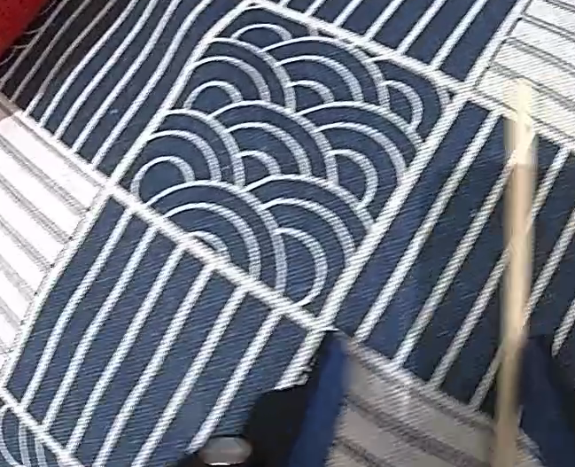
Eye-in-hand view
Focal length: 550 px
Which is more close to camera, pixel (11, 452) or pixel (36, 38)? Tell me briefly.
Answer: Of pixel (11, 452) and pixel (36, 38), the shallower in depth is pixel (11, 452).
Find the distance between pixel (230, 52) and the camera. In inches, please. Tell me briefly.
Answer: From where the picture was taken, pixel (230, 52) is about 6 inches away.
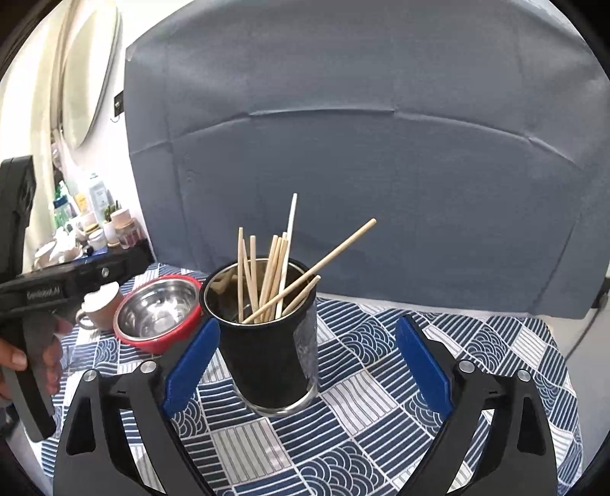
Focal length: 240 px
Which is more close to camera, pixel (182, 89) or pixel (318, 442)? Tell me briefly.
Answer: Of pixel (182, 89) and pixel (318, 442), the shallower in depth is pixel (318, 442).
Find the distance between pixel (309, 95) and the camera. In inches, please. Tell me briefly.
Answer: From where the picture was taken, pixel (309, 95) is about 10 inches away.
